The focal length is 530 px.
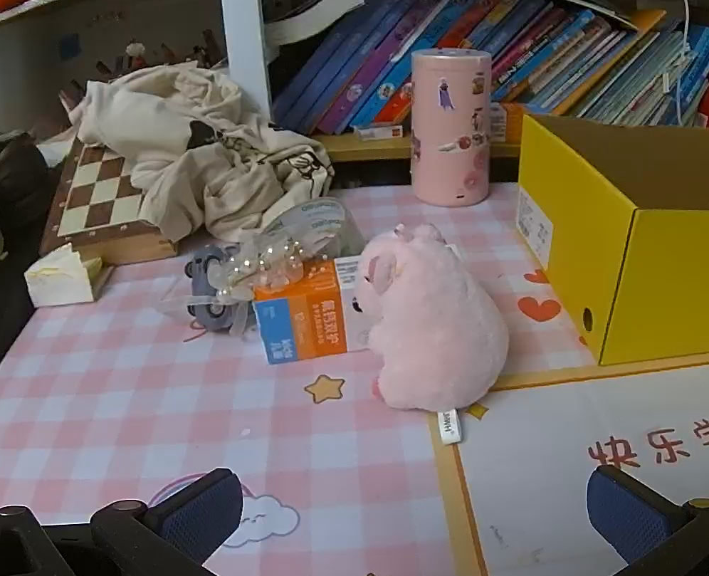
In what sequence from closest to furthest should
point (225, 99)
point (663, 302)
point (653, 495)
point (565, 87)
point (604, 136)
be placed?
point (653, 495), point (663, 302), point (604, 136), point (225, 99), point (565, 87)

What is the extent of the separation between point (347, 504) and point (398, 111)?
533mm

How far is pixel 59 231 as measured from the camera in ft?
1.615

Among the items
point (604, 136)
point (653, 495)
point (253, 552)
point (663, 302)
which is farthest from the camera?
point (604, 136)

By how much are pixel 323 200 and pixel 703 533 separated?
1.305 feet

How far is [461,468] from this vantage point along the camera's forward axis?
279mm

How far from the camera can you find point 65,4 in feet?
2.426

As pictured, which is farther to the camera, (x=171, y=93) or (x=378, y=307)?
(x=171, y=93)

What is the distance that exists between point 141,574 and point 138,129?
1.603 feet

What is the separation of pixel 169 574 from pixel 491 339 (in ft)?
0.819

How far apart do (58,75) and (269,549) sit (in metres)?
0.907

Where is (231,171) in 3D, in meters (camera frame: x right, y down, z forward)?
(-0.126, -0.119, 0.524)

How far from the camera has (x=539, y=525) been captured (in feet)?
0.792

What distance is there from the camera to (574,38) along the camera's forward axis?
60.5 cm

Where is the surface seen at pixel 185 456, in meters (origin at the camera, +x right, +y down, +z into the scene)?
(-0.105, 0.100, 0.302)

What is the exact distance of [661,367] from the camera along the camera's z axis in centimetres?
32.7

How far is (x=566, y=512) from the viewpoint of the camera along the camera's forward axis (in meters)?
0.245

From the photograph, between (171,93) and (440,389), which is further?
(171,93)

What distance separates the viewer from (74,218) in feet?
1.637

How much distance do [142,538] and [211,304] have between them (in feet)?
1.010

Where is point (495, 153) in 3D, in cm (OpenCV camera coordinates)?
(16.8, -16.8, 62.4)

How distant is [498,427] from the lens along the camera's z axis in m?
0.302

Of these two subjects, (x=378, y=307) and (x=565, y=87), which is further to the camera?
(x=565, y=87)
